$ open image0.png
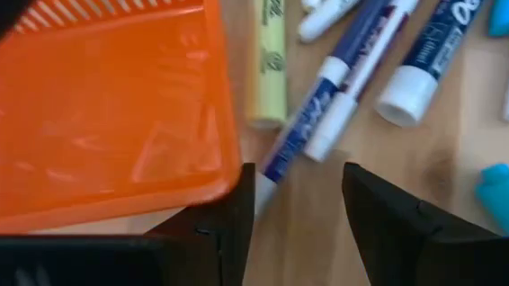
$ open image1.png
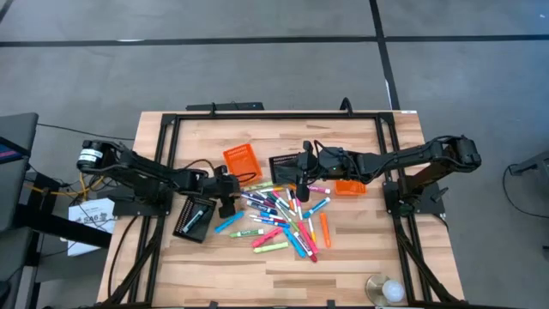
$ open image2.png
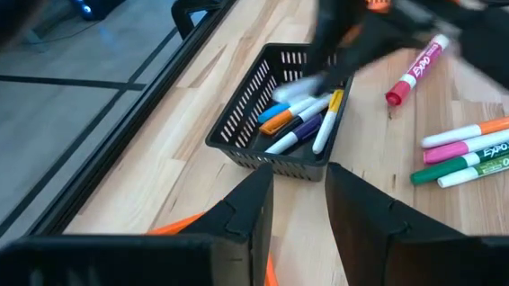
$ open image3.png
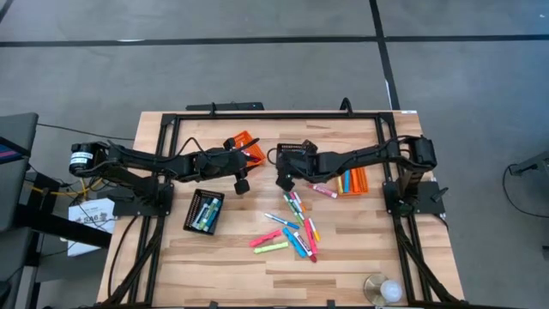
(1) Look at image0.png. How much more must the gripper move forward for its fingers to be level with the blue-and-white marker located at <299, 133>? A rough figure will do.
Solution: 18 mm
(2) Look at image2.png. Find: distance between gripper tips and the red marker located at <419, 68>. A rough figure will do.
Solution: 267 mm
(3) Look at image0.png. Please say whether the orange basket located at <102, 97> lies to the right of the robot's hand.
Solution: no
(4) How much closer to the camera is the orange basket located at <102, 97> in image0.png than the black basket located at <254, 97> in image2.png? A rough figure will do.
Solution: 180 mm
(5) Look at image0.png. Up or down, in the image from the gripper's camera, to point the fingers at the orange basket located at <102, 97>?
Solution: up
